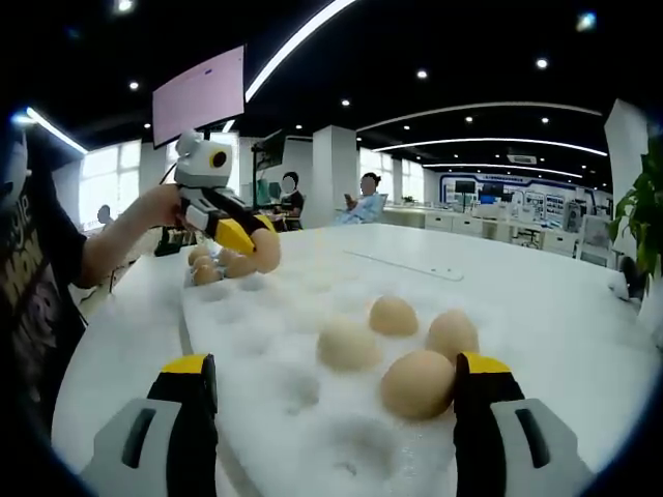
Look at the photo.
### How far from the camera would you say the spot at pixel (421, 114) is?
~326.5 centimeters

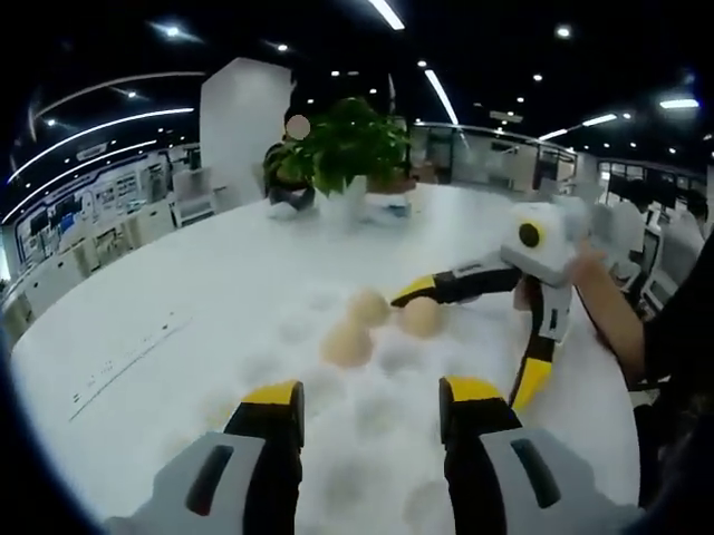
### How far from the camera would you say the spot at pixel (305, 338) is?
~20.4 centimeters

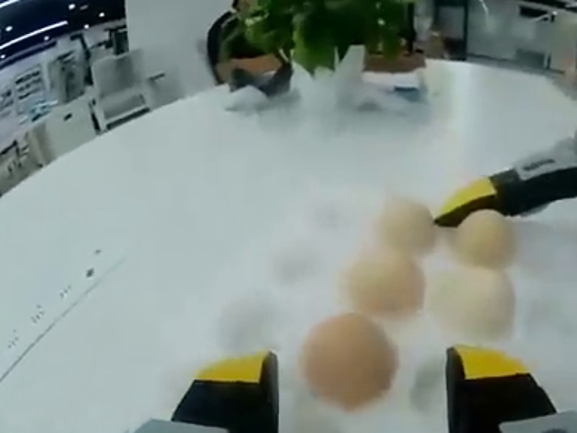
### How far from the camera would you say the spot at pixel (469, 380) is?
~7.3 centimeters

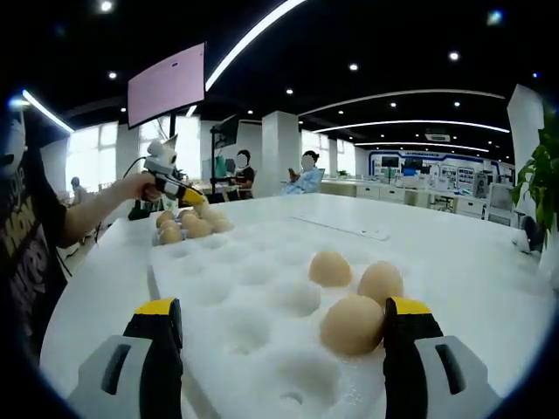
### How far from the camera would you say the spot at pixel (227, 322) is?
~11.0 centimeters

